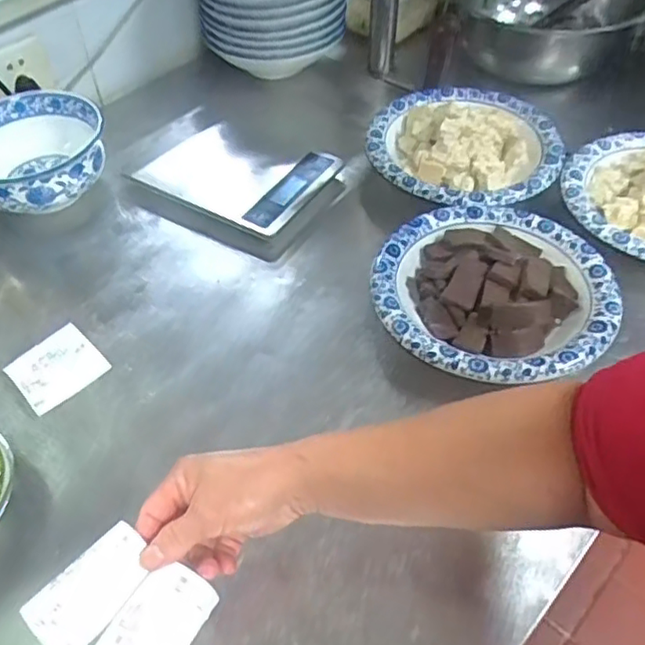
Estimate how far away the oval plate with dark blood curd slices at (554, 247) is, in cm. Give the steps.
Opposite edges: (370, 294), (621, 296)
Real size ≈ 23.9 cm
Size in pixels = √((621 − 370)² + (296 − 294)²) = 251 px
Focal length ≈ 630 px
Distance = focal length × real size / size in pixels = 630 × 23.9 / 251 = 60.0 cm
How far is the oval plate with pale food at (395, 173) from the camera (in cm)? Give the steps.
Opposite edges: (364, 147), (565, 147)
Real size ≈ 23.1 cm
Size in pixels = 565 − 364 = 201 px
Distance = focal length × real size / size in pixels = 630 × 23.1 / 201 = 72.4 cm
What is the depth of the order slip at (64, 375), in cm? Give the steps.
Opposite edges: (21, 394), (92, 344)
Real size ≈ 8.2 cm
Size in pixels = √((92 − 21)² + (394 − 344)²) = 87 px
Distance = focal length × real size / size in pixels = 630 × 8.2 / 87 = 59.4 cm
